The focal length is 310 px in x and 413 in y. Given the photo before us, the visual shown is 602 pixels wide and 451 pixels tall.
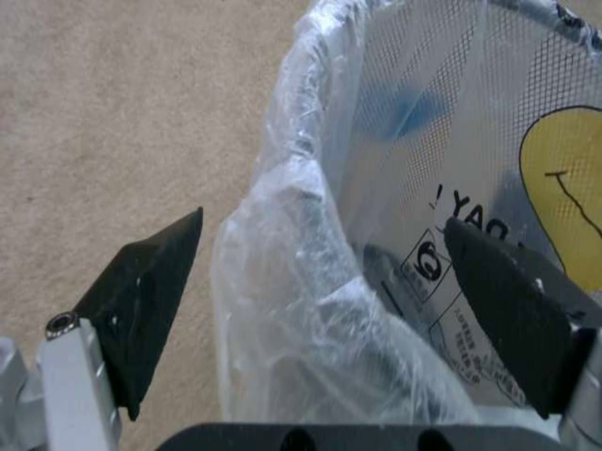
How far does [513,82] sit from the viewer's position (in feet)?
0.71

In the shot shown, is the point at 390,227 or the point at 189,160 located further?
the point at 189,160

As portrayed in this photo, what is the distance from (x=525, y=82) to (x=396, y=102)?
0.09 metres

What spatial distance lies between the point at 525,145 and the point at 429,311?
0.16 metres

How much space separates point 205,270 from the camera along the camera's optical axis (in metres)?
0.37

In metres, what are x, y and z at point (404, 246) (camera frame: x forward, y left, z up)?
(0.337, -0.114, -0.016)

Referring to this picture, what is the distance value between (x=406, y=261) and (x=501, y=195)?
114mm

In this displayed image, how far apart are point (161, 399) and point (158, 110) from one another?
302 millimetres

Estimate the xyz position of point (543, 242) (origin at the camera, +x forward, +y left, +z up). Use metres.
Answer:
(0.236, -0.190, -0.009)

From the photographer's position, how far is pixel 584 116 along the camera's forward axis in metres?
0.20

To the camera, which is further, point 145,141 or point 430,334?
point 145,141

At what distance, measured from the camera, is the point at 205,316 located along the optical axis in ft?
1.14

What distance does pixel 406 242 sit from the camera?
1.092 ft

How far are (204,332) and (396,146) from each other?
0.25 metres

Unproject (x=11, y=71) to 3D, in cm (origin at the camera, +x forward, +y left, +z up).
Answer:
(43.6, 42.2, 17.1)

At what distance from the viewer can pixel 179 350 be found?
330 millimetres

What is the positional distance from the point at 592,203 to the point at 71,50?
64.3cm

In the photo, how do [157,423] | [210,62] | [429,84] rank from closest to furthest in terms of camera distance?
[429,84], [157,423], [210,62]

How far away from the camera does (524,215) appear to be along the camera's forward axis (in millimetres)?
243

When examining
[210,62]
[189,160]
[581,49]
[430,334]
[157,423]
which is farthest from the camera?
[210,62]

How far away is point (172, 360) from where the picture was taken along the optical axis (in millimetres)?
325

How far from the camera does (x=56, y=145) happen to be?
1.312 feet

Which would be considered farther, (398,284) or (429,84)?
(398,284)
